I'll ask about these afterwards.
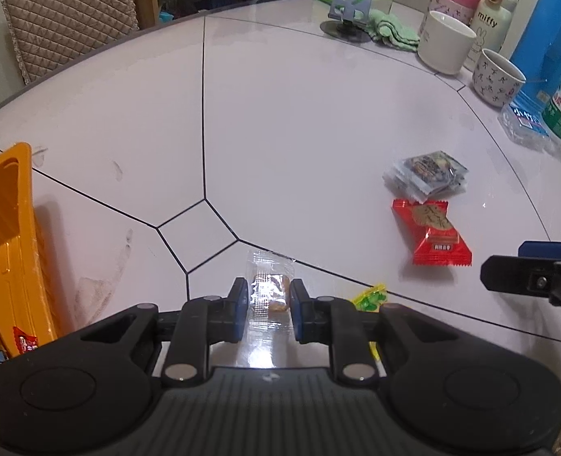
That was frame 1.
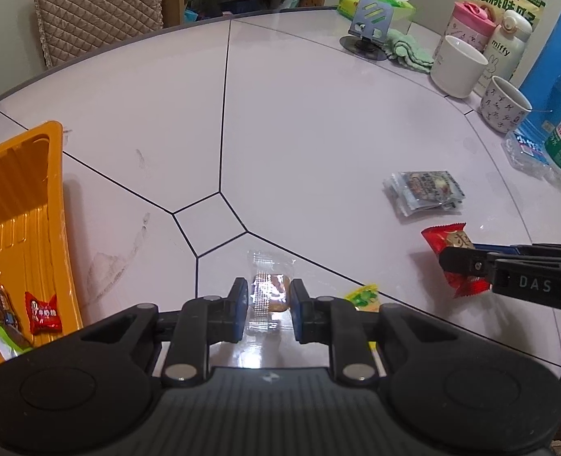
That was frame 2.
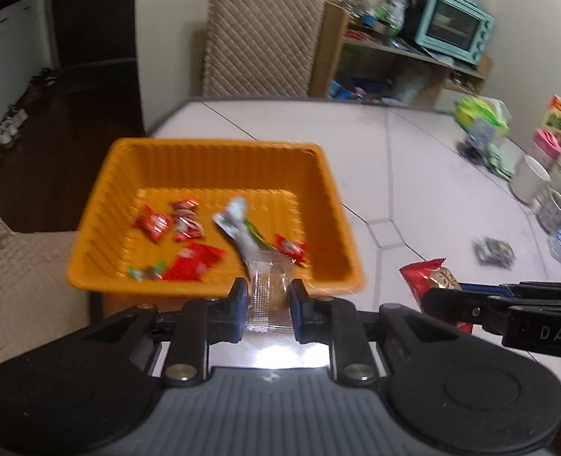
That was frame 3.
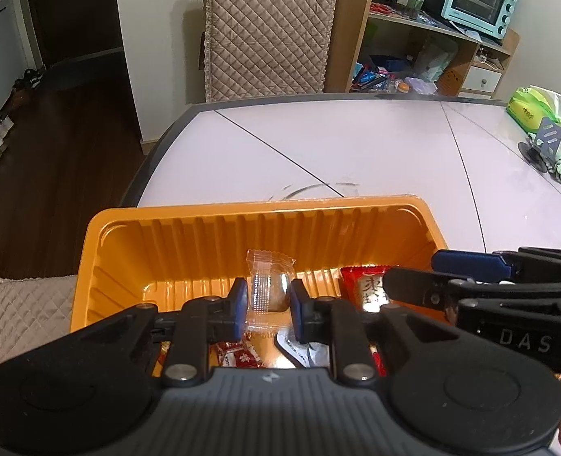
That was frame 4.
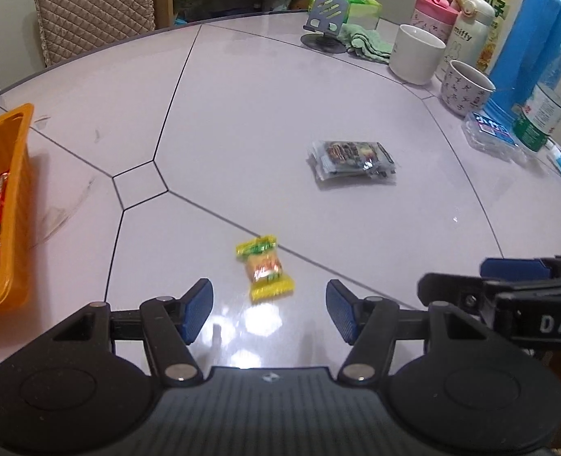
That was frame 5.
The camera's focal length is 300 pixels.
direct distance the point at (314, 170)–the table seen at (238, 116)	4.4 inches.
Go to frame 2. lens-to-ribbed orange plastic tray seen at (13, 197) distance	7.5 inches.
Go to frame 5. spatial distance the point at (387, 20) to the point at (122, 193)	32.8 inches.
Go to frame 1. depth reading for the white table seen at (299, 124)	11.3 inches.
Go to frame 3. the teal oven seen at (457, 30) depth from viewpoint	41.0 inches.
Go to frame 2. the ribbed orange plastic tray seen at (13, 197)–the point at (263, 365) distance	10.0 inches.
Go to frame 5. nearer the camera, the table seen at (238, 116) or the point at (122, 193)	The point at (122, 193).
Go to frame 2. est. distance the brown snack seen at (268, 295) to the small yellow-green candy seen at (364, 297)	3.7 inches.
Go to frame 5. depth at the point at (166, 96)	13.3 inches.
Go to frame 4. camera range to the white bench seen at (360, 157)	14.6 inches.
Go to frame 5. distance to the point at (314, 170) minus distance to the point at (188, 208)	1.7 inches.
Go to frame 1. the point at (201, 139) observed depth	10.5 inches.
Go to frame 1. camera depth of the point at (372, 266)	8.6 inches.
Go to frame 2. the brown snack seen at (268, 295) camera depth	5.8 inches.
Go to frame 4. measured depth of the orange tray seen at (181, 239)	8.6 inches.
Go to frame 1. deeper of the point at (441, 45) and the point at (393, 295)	The point at (441, 45).
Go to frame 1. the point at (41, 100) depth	11.2 inches.
